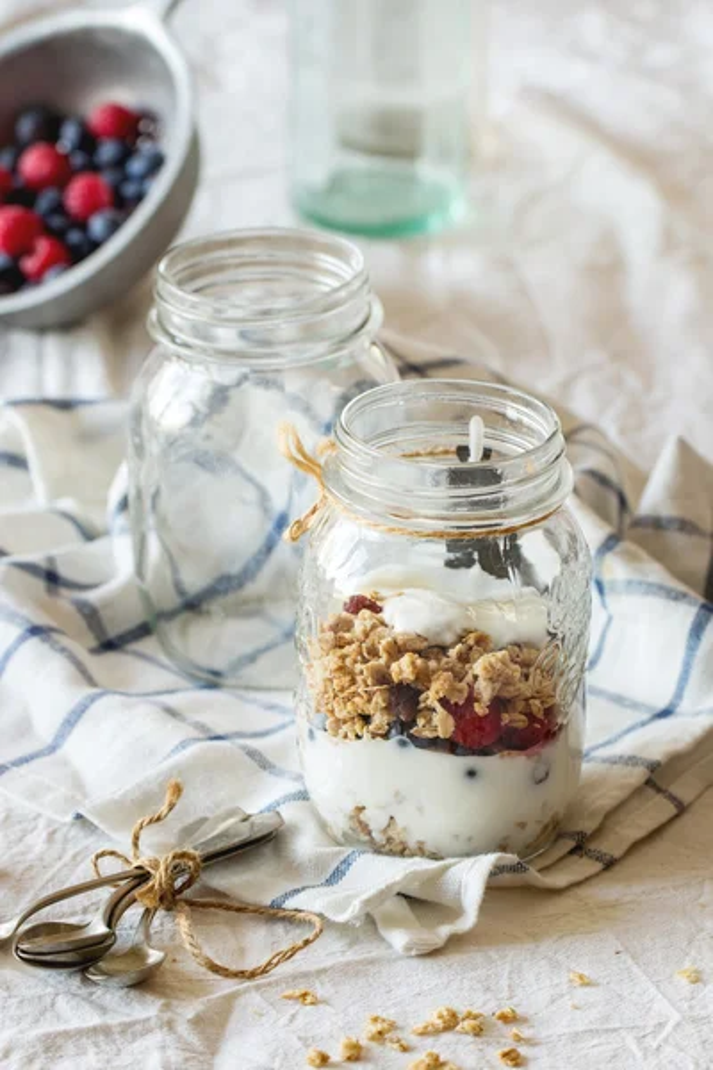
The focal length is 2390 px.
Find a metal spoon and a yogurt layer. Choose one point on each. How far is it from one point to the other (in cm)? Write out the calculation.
Metal spoon: at (102, 926), depth ≈ 65.1 cm
Yogurt layer: at (442, 794), depth ≈ 67.7 cm
Gap in the image plane ≈ 10.0 cm
Depth gap = 67.7 − 65.1 = 2.6 cm
Distance = √(gap in the image plane² + depth gap²) = √(10.0² + 2.6²) = 10.3 cm
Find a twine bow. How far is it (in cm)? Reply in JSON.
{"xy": [182, 880], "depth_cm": 68.4}
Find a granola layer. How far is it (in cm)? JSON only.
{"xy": [428, 685], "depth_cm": 66.4}
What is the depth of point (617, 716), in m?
0.769
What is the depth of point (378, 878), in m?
0.678
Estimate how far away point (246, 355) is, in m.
0.776
